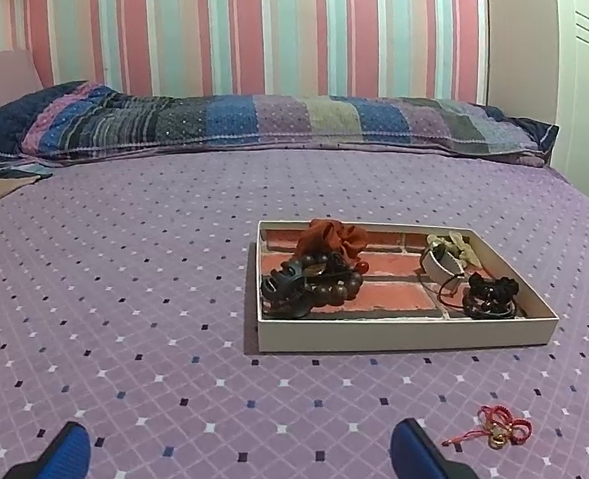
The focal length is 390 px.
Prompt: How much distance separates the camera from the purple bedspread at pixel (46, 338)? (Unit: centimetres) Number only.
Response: 33.1

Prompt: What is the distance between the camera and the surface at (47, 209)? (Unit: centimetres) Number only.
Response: 71.2

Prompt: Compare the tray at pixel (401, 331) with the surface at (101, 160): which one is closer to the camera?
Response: tray at pixel (401, 331)

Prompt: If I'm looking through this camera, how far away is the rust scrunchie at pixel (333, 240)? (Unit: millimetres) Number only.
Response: 480

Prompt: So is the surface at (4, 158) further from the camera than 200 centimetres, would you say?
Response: no

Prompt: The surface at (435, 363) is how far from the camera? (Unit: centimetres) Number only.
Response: 33.1

